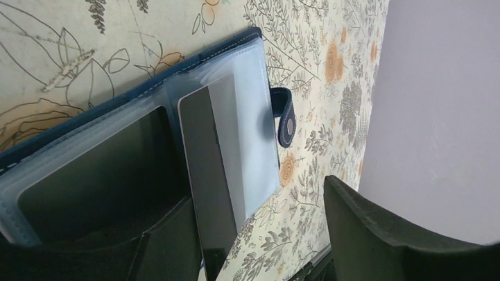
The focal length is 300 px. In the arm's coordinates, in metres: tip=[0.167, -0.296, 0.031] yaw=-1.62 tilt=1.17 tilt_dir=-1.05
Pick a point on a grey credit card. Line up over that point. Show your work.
Grey credit card: pixel (213, 209)
Where the gripper would land: (239, 173)
Error right in the picture ~ -0.026 m
Error up in the picture ~ -0.005 m
Picture right, in the arm's axes = (cos(yaw), sin(yaw)) = (cos(-1.62), sin(-1.62)) = (-0.049, -0.999)
Picture up, in the arm's axes = (-sin(yaw), cos(yaw)) = (0.999, -0.049)
Move = error right * picture right + error up * picture up = -0.026 * (-0.049, -0.999) + (-0.005) * (0.999, -0.049) = (-0.004, 0.026) m
Target = tip + move = (0.167, -0.296) + (-0.004, 0.026) = (0.163, -0.270) m
Distance to move = sqrt((-0.004)**2 + 0.026**2) = 0.026 m
Lined up to begin with (within 0.02 m)? 0.026 >= 0.02, so no
